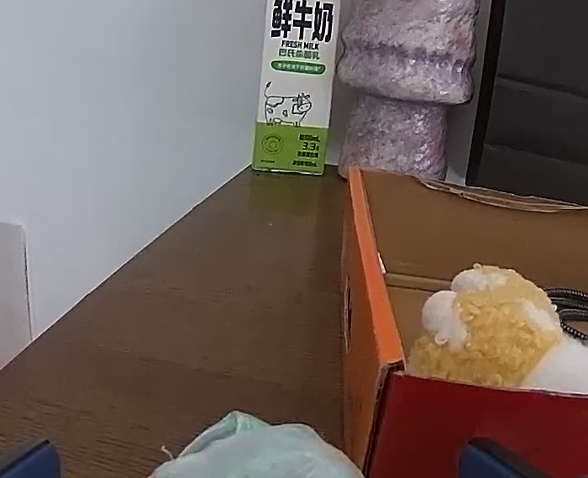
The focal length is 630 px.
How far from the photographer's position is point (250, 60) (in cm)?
71.2

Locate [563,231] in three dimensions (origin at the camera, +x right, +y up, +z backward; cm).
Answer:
(17.0, 0.7, -37.3)

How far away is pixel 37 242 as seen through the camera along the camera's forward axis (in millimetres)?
857

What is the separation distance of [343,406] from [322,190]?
1.165ft

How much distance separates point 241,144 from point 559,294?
1.528 ft

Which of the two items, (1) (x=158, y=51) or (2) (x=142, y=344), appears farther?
(1) (x=158, y=51)

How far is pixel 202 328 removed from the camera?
1.045 ft

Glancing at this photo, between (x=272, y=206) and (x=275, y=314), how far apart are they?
0.669 ft

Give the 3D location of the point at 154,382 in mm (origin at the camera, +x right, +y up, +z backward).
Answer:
(-61, -63, -266)

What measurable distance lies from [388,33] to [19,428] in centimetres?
46.3

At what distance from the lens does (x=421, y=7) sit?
1.759 feet

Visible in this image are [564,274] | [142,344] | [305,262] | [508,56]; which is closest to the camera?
[142,344]

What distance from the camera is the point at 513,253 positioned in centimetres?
37.9

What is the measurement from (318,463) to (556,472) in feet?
0.244

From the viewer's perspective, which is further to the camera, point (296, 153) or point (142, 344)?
point (296, 153)

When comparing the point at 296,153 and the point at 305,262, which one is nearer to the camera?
the point at 305,262

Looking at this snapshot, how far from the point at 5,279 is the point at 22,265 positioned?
46 mm

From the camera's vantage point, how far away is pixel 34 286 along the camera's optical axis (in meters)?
0.884

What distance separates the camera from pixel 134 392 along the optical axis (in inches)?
10.13

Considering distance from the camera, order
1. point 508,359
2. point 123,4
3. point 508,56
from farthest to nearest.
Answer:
point 123,4 > point 508,56 > point 508,359

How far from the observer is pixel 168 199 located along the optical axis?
2.592ft

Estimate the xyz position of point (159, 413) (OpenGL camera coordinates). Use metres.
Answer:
(-0.055, -0.071, -0.246)

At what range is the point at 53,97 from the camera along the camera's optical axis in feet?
2.560
